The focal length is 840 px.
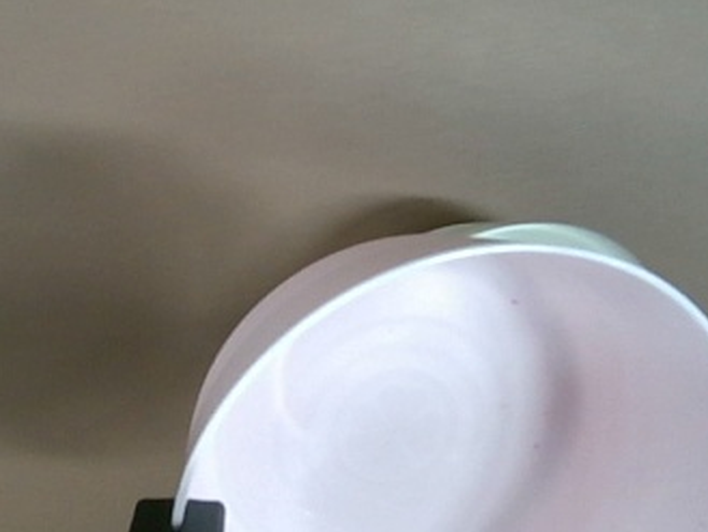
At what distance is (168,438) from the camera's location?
1.015 feet

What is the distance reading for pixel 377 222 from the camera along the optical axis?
0.309m

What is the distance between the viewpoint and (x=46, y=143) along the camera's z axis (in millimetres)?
265

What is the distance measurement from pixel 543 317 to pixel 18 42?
7.09 inches

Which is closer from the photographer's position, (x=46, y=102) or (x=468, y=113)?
(x=46, y=102)

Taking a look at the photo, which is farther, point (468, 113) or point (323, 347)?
point (468, 113)

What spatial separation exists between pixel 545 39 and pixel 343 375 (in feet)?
0.563

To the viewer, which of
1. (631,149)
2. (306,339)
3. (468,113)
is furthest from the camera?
(631,149)

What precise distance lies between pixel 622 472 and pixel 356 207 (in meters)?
0.141

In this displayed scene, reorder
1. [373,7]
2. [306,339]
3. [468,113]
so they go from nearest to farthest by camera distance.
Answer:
[306,339]
[373,7]
[468,113]

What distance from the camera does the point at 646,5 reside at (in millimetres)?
318

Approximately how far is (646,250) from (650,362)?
0.567 feet

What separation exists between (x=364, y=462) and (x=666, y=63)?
0.681 feet

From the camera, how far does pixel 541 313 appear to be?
19.6 cm

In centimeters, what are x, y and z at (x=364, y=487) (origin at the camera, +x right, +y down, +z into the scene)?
(0.2, 5.3, 20.2)

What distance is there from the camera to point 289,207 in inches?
11.73

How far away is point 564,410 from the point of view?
20.3 cm

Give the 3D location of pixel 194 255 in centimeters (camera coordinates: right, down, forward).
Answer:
(-5.7, -0.4, 29.2)

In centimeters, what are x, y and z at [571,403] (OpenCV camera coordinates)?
(5.0, 3.2, 20.2)

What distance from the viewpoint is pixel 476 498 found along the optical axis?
0.209 metres

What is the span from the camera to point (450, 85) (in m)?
0.303

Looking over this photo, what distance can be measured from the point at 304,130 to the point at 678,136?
0.483ft
